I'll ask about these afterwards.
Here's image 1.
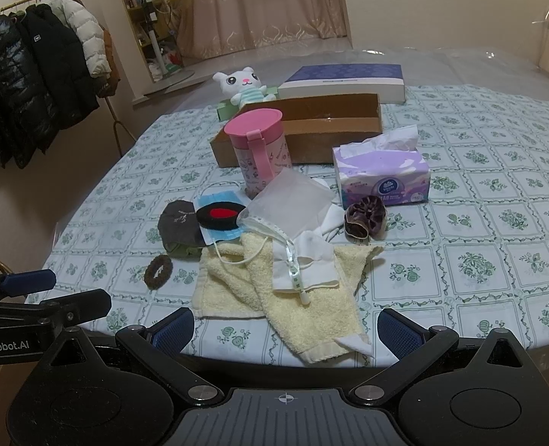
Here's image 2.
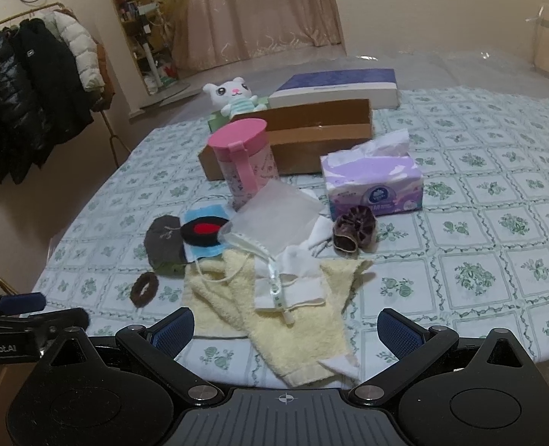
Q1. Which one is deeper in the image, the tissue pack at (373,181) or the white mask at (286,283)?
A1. Farther: the tissue pack

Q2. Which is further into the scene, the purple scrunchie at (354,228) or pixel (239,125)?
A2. Pixel (239,125) is more distant.

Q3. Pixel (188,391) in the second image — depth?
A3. Approximately 0.060 meters.

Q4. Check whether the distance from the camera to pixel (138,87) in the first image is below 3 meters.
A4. yep

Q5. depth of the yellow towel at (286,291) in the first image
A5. That's 0.314 meters.

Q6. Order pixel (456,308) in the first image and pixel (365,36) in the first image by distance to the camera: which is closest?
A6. Pixel (456,308) in the first image is nearer.

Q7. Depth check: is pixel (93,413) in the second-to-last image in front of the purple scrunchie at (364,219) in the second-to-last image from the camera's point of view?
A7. yep

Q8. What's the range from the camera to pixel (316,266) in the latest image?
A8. It's roughly 0.320 meters from the lens.

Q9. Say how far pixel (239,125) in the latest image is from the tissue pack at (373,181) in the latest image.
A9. Best guess: 0.225 meters.

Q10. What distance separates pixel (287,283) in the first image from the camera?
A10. The camera is 0.314 meters from pixel (287,283) in the first image.

